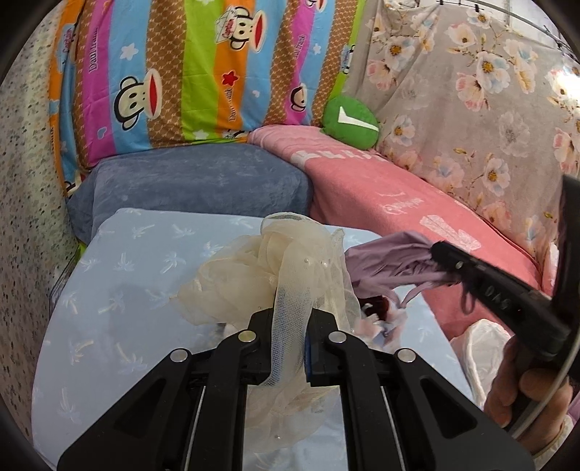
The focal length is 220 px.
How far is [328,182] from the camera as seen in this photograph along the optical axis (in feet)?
2.352

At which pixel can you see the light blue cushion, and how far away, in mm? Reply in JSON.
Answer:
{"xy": [127, 290], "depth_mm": 261}

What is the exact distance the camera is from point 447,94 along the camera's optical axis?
0.737m

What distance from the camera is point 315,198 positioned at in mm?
816

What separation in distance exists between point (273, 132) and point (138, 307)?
2.970 feet

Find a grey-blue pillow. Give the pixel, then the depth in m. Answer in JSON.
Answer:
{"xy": [195, 188], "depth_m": 0.542}

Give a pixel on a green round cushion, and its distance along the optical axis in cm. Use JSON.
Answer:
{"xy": [349, 121], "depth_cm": 111.0}

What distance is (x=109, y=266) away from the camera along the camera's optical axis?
0.919 ft

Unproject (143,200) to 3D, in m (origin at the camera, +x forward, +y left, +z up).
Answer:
(0.444, 0.367, 0.089)

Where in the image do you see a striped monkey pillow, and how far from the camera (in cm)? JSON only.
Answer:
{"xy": [203, 73], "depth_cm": 58.4}

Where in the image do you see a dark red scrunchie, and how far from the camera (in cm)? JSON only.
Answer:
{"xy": [375, 304], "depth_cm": 30.9}

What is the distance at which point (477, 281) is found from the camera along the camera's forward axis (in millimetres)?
97

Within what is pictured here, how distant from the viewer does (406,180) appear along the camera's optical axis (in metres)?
0.881

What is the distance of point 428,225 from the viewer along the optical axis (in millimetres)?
573

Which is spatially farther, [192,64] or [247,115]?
[247,115]

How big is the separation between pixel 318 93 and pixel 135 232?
109.8cm

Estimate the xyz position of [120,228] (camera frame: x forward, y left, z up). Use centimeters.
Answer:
(35.3, 35.8, 1.8)

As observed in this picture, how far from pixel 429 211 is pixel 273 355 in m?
0.774

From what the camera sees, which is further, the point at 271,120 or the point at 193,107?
the point at 271,120

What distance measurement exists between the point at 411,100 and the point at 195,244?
1220 mm

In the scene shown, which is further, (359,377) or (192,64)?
(192,64)

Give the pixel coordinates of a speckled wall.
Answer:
[25, 217]

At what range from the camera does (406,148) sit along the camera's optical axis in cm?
106.3
